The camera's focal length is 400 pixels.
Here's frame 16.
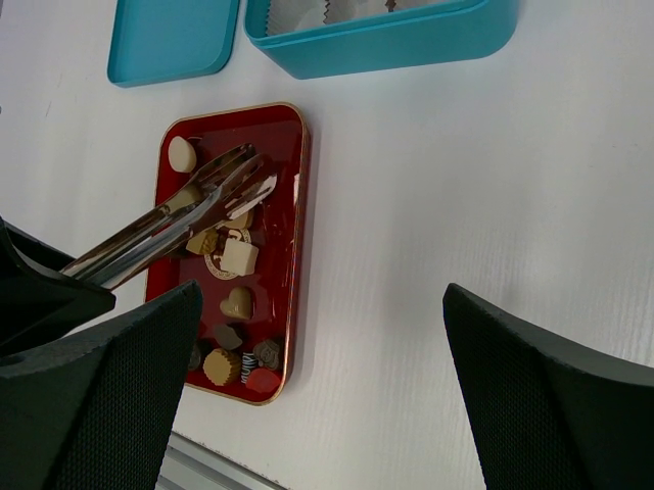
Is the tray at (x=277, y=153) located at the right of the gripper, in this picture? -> Nope.
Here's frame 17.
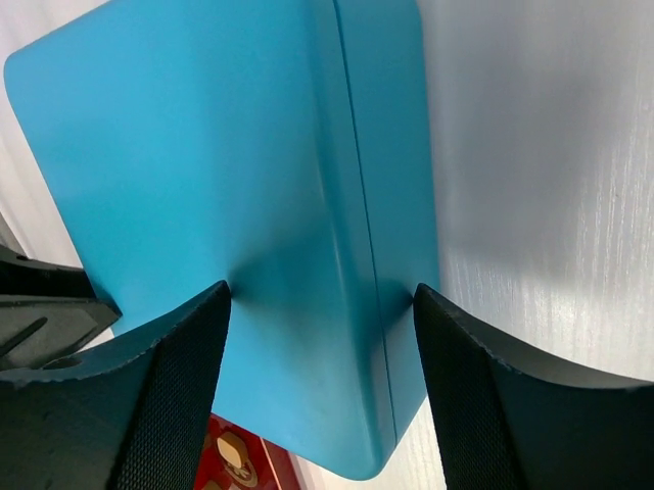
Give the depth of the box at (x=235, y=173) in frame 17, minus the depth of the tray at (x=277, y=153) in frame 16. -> -22 cm.
